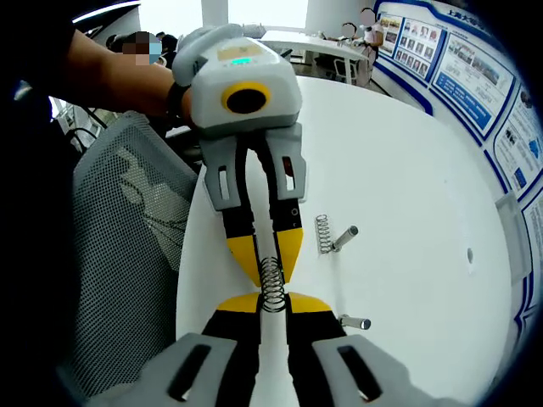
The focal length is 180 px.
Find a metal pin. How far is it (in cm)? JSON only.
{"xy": [351, 232], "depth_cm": 17.6}
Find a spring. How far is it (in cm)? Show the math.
Pixel: (272, 281)
Opposite edges: (261, 285), (283, 284)
Apparent span = √((283 − 261)² + (285 − 284)²) = 22 px
Real span ≈ 1.6 cm
Depth = focal length × real span / apparent span = 180 × 1.6 / 22 = 13.1 cm
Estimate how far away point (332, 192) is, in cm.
27.2
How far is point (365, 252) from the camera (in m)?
0.226
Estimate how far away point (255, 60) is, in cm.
6.8
